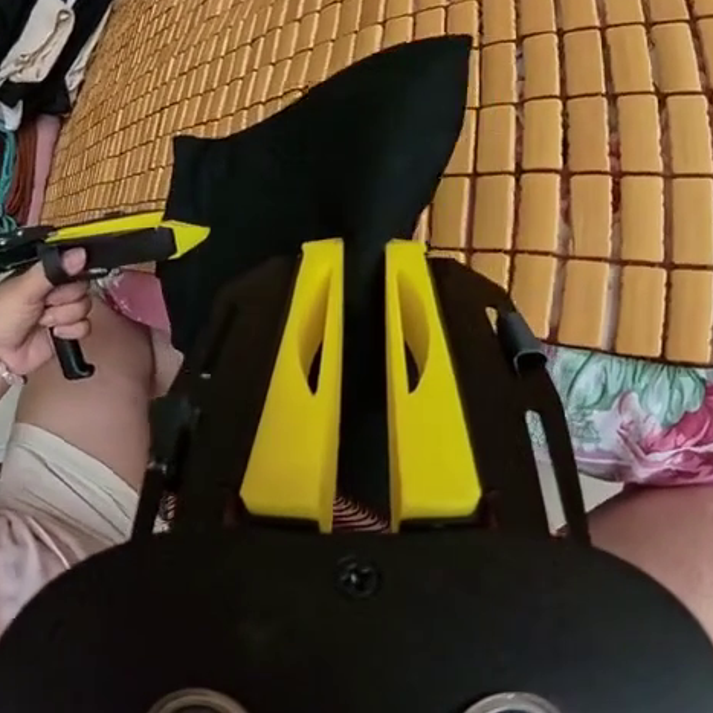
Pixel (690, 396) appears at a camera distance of 6.1 inches.
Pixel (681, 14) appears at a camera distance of 4.9 inches.
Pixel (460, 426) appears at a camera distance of 2.9 inches.
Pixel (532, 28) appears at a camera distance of 6.8 inches.
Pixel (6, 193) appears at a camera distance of 28.9 inches.
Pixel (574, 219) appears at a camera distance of 6.9 inches.
